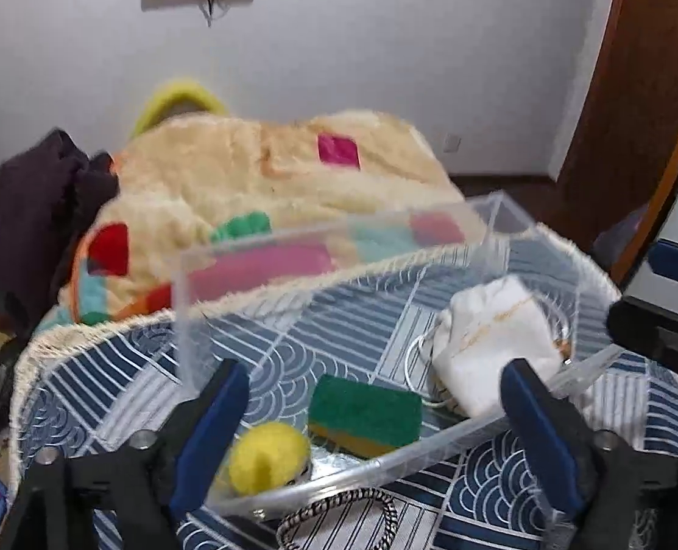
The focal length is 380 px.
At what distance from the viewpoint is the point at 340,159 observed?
69.2 centimetres

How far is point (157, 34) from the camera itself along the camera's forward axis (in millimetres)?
1021

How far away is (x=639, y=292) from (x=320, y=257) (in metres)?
1.433

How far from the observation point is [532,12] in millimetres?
1346

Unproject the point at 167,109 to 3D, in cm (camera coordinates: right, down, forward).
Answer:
(-65.7, -61.2, 120.5)

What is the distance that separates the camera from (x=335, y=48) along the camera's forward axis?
1.285 m

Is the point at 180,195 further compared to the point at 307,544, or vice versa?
the point at 180,195

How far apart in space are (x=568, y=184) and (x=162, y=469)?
2500 millimetres

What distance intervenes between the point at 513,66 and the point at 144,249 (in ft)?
6.129

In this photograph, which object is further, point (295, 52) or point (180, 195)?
point (295, 52)

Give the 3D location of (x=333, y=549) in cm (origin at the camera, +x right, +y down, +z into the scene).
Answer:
(-0.7, 15.3, 16.7)

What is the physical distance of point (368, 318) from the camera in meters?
0.286

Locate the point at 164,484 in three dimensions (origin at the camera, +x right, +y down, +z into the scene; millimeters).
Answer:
(-41, 47, 69)

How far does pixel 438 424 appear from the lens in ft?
0.732

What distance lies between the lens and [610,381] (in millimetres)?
235

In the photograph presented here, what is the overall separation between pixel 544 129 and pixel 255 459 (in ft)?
7.702

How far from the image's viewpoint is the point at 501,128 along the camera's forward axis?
180.0 centimetres

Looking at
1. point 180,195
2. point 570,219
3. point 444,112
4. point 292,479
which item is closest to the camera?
point 292,479

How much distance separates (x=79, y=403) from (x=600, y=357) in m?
0.351

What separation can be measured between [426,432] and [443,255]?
0.530 ft

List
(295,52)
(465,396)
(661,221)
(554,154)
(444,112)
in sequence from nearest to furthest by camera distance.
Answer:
(465,396) → (661,221) → (295,52) → (444,112) → (554,154)

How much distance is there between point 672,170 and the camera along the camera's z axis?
0.854 meters

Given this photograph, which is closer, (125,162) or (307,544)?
(307,544)
